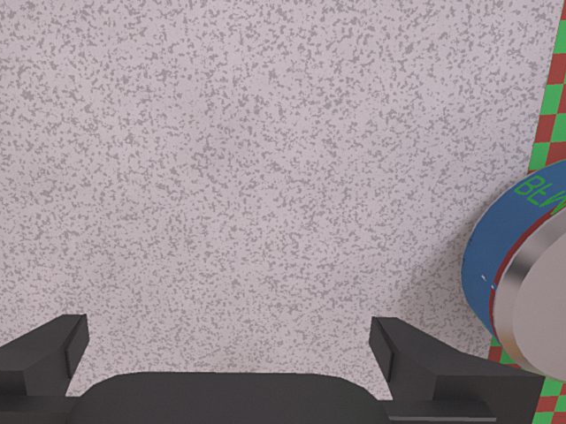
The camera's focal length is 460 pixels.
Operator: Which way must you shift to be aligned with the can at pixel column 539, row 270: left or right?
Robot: right
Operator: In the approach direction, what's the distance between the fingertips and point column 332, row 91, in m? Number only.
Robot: 0.05
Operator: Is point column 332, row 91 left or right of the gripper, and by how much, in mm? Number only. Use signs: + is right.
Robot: 37
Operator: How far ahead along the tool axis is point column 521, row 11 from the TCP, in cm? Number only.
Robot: 4
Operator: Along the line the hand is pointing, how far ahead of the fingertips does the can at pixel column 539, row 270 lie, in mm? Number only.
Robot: 14
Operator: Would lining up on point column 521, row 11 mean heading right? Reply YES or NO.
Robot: YES.
